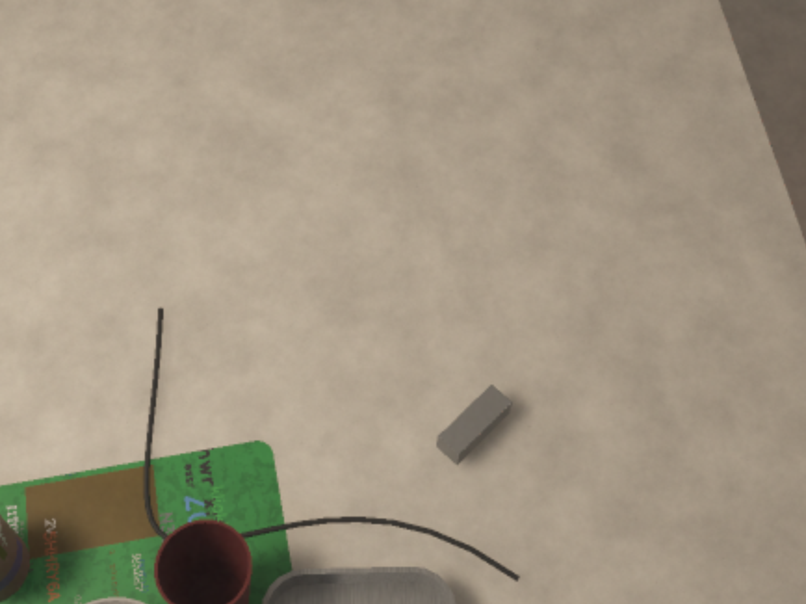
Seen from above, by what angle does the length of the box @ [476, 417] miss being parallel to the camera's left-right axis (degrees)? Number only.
46
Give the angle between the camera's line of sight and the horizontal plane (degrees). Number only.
62
